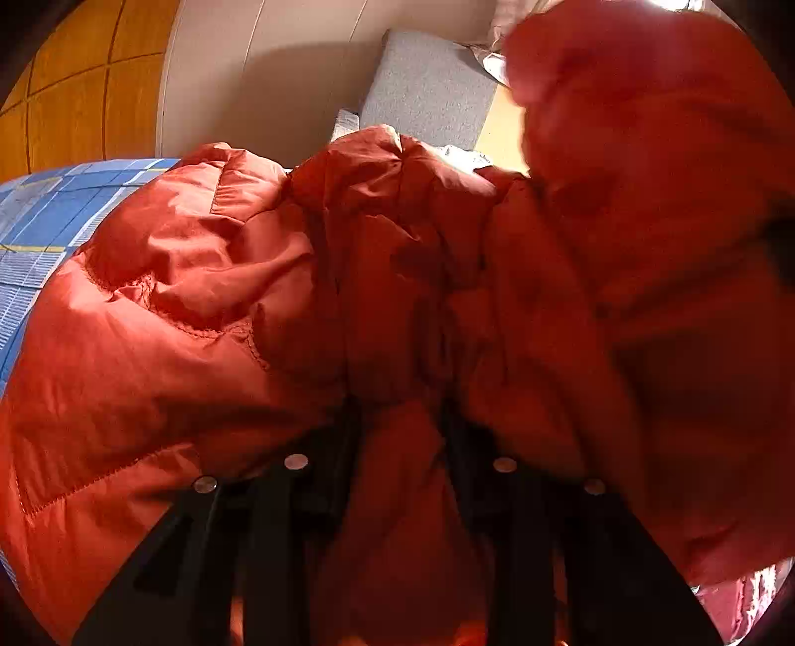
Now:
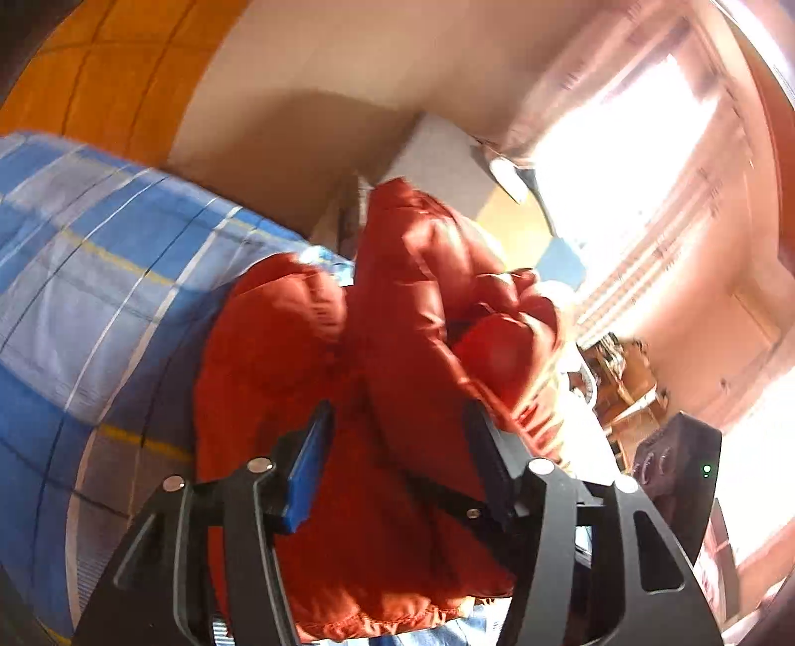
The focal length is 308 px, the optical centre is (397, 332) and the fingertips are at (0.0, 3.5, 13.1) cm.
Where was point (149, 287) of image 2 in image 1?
[45, 259]
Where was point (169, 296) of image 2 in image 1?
[58, 260]
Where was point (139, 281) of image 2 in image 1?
[38, 258]
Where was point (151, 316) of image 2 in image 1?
[39, 284]
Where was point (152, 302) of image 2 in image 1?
[43, 271]
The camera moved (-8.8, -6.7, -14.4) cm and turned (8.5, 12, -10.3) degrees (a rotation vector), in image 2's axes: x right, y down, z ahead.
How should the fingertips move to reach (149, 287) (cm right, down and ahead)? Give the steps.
Same point in image 1: (45, 259)
Lens distortion: too large to triangulate
Depth by eye ≈ 21.1 cm
Right of the camera ≈ -22.7 cm
Down from the camera ≈ -4.1 cm
From the fingertips = (right, down, depth) - fingertips = (-22.7, -4.1, 21.1) - (0.0, 3.5, 13.1) = (-22.7, -7.6, 8.0) cm
Would the fingertips close on that exact spot? no
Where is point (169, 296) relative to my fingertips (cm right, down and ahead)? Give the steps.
Same point in image 1: (58, 260)
Lens distortion: too large to triangulate
Depth by eye ≈ 22.1 cm
Right of the camera ≈ -20.7 cm
Down from the camera ≈ -3.3 cm
From the fingertips = (right, down, depth) - fingertips = (-20.7, -3.3, 22.1) - (0.0, 3.5, 13.1) = (-20.7, -6.8, 9.0) cm
Would the fingertips close on that exact spot? no
